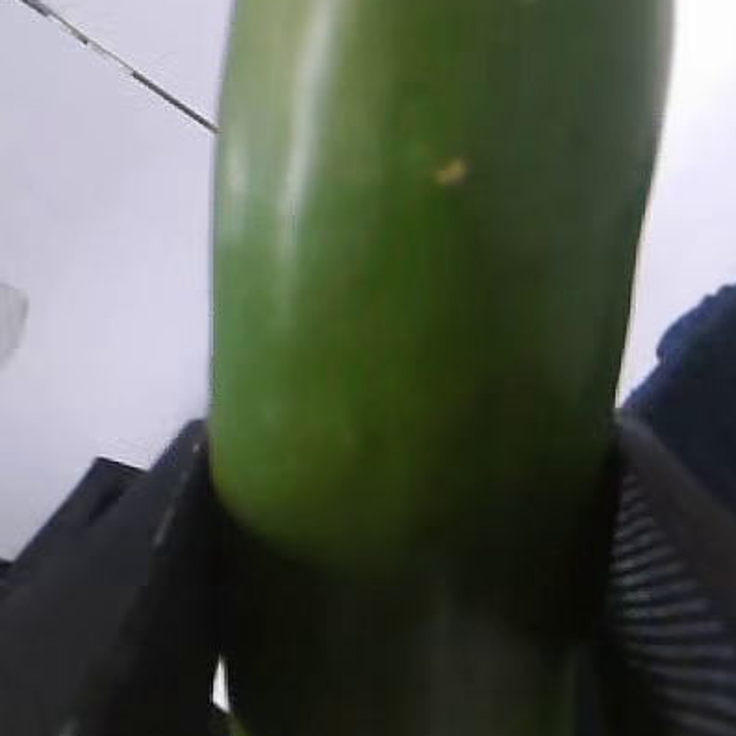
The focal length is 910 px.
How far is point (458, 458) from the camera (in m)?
0.086
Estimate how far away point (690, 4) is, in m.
0.507
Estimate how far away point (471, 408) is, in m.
0.085
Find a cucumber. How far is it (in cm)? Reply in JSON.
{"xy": [445, 60], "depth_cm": 7.4}
